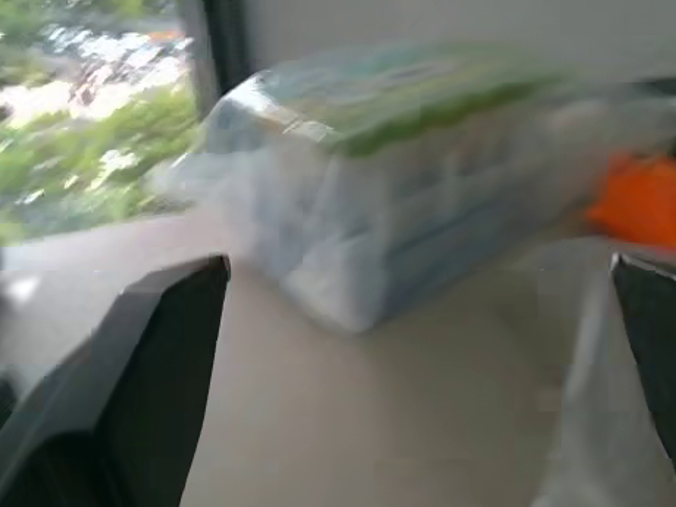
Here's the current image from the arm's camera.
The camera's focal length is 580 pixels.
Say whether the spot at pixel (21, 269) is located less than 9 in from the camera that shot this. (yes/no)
no

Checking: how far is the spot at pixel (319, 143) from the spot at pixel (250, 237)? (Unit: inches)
3.3

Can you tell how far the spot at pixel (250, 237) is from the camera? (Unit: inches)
13.3

